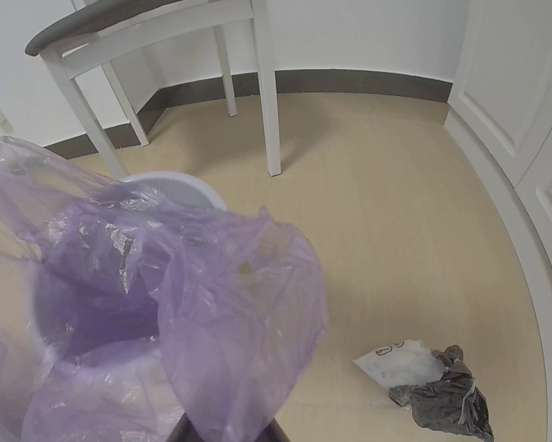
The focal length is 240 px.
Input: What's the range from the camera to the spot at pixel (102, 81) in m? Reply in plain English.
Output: 0.577 m from the camera.
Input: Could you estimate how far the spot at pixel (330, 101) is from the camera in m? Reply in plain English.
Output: I'd say 0.866 m.
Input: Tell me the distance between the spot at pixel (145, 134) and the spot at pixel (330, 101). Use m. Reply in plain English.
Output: Approximately 0.668 m.
